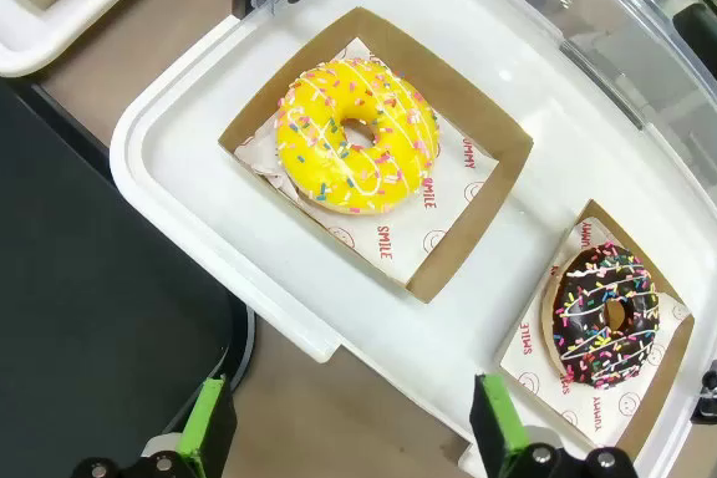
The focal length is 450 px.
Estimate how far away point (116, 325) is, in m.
0.240
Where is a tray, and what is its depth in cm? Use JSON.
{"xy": [173, 172], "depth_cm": 24.8}
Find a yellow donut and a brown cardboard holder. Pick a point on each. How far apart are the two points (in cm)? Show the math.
Yellow donut: pixel (350, 178), depth ≈ 23.3 cm
Brown cardboard holder: pixel (635, 436), depth ≈ 24.6 cm
Difference in the image plane ≈ 26.4 cm
Depth difference = 24.6 − 23.3 = 1.3 cm
Total distance = √(difference in the image plane² + depth difference²) = √(26.4² + 1.3²) = 26.4 cm
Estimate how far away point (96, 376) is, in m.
0.234
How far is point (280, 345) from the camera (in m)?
0.252
